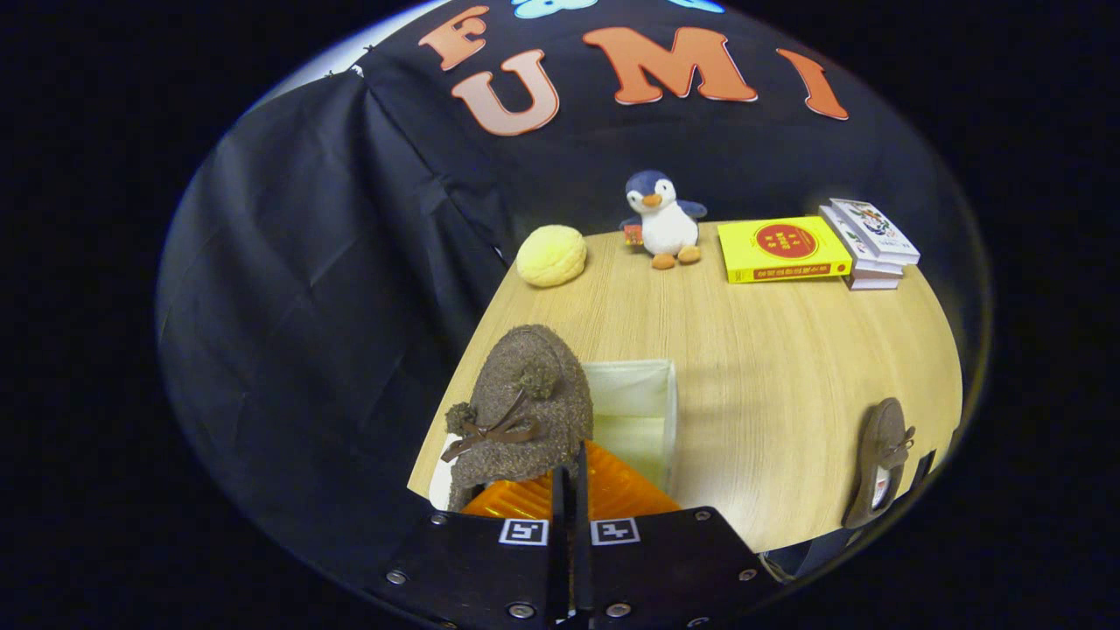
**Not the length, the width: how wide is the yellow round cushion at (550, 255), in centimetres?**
15.2

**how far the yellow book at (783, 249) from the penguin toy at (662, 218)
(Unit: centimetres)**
25.5

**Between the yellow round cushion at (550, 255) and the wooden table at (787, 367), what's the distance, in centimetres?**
50.0

